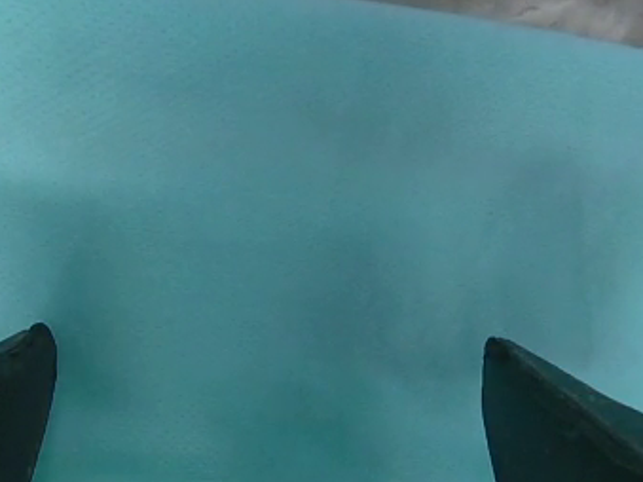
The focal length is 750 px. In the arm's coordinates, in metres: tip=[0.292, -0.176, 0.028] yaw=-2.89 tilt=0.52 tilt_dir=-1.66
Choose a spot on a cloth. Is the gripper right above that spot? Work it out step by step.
Cloth: at (270, 205)
Where the gripper would land: (258, 325)
Error right in the image: about 0.003 m
Error up in the image: about 0.027 m
Image right, in the arm's axes = (cos(yaw), sin(yaw)) = (cos(-2.89), sin(-2.89)) = (-0.969, -0.249)
Image up, in the arm's axes = (-sin(yaw), cos(yaw)) = (0.249, -0.969)
Move = error right * image right + error up * image up = 0.003 * (-0.969, -0.249) + 0.027 * (0.249, -0.969) = (0.004, -0.027) m
Target = tip + move = (0.292, -0.176) + (0.004, -0.027) = (0.296, -0.203) m
Distance to move = sqrt(0.004^2 + (-0.027)^2) = 0.027 m
Lined up (within 0.02 m)? 0.027 >= 0.02, so no
